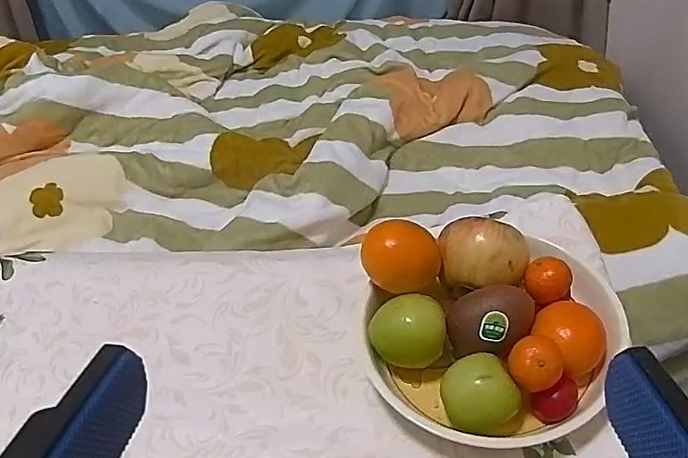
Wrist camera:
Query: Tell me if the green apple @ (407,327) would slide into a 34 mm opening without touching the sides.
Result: No.
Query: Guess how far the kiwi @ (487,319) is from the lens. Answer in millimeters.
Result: Looks like 353 mm.
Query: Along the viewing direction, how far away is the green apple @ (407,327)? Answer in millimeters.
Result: About 356 mm.
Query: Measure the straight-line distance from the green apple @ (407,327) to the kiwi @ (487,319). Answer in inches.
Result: roughly 2 in
